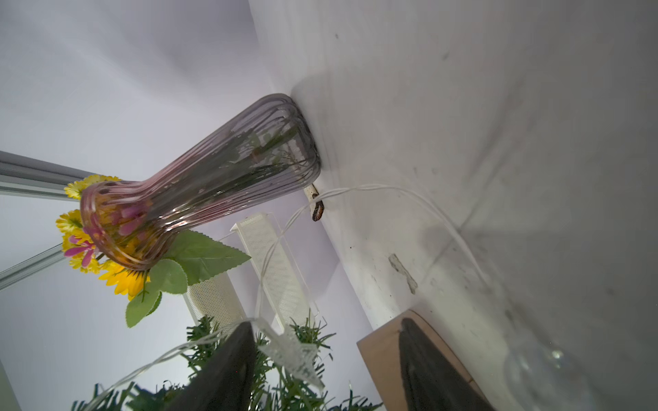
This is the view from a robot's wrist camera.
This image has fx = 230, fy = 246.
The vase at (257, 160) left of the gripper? Yes
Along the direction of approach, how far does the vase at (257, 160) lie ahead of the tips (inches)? 6.5 in
